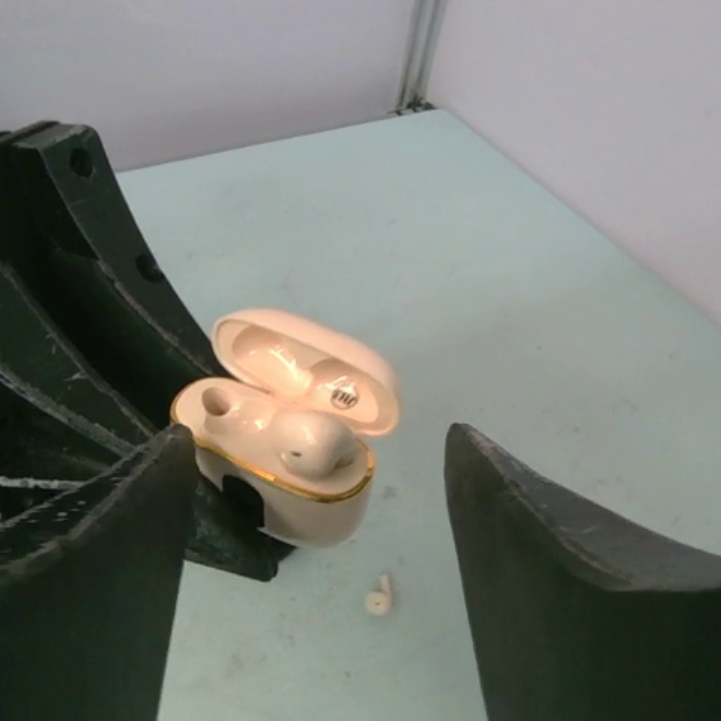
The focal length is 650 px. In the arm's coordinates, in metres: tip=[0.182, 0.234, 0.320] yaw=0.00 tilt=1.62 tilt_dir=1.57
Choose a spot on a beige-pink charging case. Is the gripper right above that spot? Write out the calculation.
Beige-pink charging case: at (304, 367)
Where the gripper would land: (317, 439)
Gap right in the image ~ -0.004 m
Gap up in the image ~ 0.016 m
Image right, in the arm's axes = (cos(yaw), sin(yaw)) = (cos(0.00), sin(0.00)) = (1.000, 0.000)
Image up, in the arm's axes = (-sin(yaw), cos(yaw)) = (0.000, 1.000)
Move = gap right * image right + gap up * image up = -0.004 * (1.000, 0.000) + 0.016 * (0.000, 1.000) = (-0.004, 0.016) m
Goal = tip + move = (0.182, 0.234) + (-0.004, 0.016) = (0.178, 0.250) m
Length of the move = sqrt((-0.004)**2 + 0.016**2) = 0.016 m
Lined up (within 0.02 m)? 0.016 < 0.02, so yes
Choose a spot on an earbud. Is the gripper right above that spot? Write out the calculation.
Earbud: at (313, 439)
Where the gripper would land: (317, 439)
Gap right in the image ~ -0.001 m
Gap up in the image ~ -0.004 m
Image right, in the arm's axes = (cos(yaw), sin(yaw)) = (cos(0.00), sin(0.00)) = (1.000, 0.000)
Image up, in the arm's axes = (-sin(yaw), cos(yaw)) = (0.000, 1.000)
Move = gap right * image right + gap up * image up = -0.001 * (1.000, 0.000) + (-0.004) * (0.000, 1.000) = (-0.001, -0.004) m
Goal = tip + move = (0.182, 0.234) + (-0.001, -0.004) = (0.181, 0.230) m
Length of the move = sqrt((-0.001)**2 + (-0.004)**2) = 0.004 m
Lined up (within 0.02 m)? 0.004 < 0.02, so yes
